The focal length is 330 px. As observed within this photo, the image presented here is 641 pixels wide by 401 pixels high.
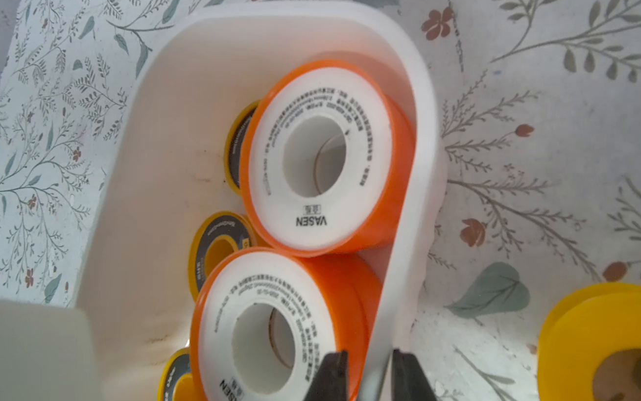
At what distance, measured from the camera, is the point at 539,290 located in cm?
12.3

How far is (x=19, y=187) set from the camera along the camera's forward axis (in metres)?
0.43

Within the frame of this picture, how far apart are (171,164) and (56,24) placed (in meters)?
0.38

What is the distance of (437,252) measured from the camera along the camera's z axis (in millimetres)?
148

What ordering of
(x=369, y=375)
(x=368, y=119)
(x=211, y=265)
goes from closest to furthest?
(x=369, y=375) < (x=368, y=119) < (x=211, y=265)

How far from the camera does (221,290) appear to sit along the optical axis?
14.6cm

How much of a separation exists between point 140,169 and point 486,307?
181 mm

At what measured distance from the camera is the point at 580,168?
118 mm

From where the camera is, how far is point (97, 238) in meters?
0.18

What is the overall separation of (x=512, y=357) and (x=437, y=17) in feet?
0.50

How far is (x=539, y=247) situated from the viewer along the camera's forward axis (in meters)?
0.12

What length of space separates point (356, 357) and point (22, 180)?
1.549 ft

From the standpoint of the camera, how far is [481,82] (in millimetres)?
144

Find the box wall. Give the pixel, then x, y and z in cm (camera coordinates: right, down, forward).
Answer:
[416, 183], at (2.9, -0.5, 9.3)

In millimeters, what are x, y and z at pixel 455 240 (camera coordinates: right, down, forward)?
(62, 17, 144)

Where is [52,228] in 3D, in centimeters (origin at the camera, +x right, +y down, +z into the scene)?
(-26.1, 2.5, 37.1)

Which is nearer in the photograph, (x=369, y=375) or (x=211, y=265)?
(x=369, y=375)

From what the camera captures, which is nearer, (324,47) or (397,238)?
(397,238)
